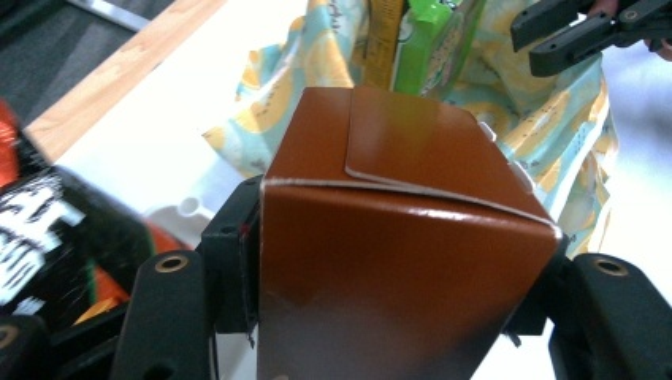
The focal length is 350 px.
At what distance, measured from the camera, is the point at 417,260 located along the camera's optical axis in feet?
0.22

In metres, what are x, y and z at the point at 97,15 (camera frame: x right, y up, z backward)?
(-0.965, 0.711, -1.381)

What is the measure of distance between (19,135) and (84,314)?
0.08 meters

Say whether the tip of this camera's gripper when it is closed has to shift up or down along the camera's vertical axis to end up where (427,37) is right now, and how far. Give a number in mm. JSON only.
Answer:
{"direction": "up", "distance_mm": 88}

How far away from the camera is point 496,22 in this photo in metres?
0.25

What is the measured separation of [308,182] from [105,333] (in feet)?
0.17

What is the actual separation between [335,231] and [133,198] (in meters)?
0.27

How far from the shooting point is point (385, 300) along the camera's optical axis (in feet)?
0.24

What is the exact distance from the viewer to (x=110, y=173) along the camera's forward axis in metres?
0.29

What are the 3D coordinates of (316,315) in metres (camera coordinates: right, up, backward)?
(-0.004, -0.028, -0.078)

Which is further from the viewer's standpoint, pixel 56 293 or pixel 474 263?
pixel 56 293

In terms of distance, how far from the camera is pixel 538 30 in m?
0.23

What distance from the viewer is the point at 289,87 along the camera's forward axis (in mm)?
198

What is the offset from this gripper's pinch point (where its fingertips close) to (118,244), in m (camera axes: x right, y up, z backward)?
(-0.110, -0.017, -0.043)

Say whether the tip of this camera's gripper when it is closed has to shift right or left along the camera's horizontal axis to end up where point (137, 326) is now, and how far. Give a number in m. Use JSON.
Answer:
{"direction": "left", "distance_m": 0.042}

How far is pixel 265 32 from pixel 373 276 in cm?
36.5

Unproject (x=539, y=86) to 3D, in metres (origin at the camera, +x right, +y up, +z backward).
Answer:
(0.147, 0.075, -0.246)

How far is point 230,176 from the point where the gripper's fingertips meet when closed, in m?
0.19

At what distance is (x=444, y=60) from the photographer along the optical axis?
24.2 cm

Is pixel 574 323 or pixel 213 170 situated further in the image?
pixel 213 170

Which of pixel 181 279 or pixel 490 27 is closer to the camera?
pixel 181 279

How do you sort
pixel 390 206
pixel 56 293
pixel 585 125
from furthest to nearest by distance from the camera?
1. pixel 585 125
2. pixel 56 293
3. pixel 390 206

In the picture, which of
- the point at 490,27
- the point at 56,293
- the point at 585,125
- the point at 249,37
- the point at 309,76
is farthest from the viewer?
the point at 249,37

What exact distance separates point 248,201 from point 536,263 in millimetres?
67

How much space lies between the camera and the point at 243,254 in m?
0.08

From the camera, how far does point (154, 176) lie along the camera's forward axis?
285 millimetres

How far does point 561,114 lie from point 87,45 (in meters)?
1.63
